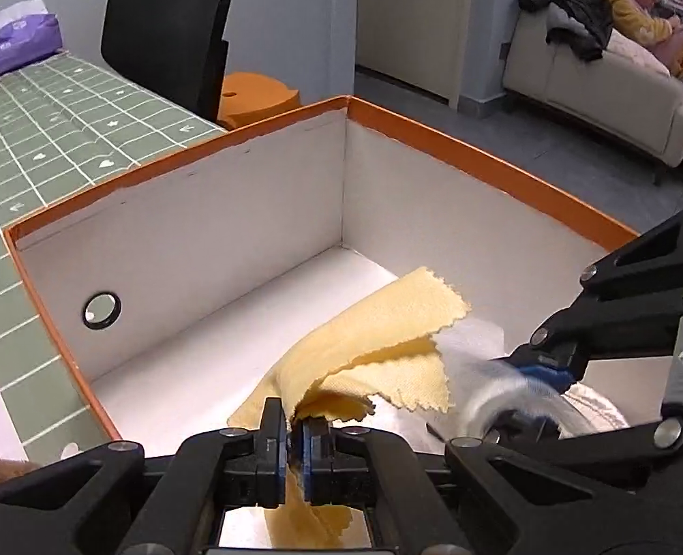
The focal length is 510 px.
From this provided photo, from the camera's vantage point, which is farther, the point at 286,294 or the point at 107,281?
the point at 286,294

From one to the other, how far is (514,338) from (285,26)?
124.0 centimetres

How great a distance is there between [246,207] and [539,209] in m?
0.16

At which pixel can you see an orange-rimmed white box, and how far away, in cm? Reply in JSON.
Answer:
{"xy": [187, 256], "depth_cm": 27.3}

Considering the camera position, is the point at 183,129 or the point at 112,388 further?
the point at 183,129

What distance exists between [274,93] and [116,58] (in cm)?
36.1

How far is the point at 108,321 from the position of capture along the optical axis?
25.3 centimetres

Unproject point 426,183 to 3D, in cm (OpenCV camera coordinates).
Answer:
(4.9, -5.3, 28.5)

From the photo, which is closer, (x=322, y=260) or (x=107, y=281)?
(x=107, y=281)

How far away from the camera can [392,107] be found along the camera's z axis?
7.852ft

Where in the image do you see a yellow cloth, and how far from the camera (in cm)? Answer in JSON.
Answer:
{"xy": [379, 337], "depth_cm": 13.0}

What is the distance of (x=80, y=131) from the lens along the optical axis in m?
0.52

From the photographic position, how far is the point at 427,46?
236.6cm

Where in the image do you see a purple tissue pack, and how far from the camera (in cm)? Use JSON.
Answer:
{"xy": [23, 36], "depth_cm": 72.8}

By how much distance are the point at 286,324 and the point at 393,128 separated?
133mm

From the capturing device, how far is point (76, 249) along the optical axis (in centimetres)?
21.7

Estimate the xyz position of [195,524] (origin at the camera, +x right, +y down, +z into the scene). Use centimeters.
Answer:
(-2.0, 3.5, 6.4)

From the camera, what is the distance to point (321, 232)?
0.35m

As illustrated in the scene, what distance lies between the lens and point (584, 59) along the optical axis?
195.7cm

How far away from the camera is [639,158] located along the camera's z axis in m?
2.18
